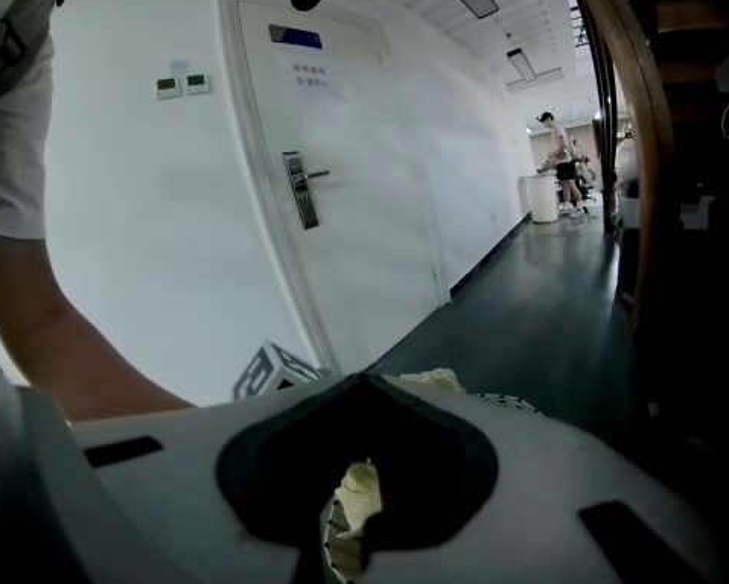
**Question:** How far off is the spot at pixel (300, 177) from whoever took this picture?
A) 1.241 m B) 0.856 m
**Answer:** B

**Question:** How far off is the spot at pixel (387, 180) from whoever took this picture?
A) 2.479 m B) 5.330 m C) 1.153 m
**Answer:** C

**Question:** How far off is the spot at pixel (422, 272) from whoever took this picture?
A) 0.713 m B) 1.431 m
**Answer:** B

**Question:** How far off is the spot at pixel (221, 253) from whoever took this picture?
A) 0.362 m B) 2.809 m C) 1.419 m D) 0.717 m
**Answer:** D

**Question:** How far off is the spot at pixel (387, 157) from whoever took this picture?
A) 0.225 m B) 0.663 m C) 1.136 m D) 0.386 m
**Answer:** C

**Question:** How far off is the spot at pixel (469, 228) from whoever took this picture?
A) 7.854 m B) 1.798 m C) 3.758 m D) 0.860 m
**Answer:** B

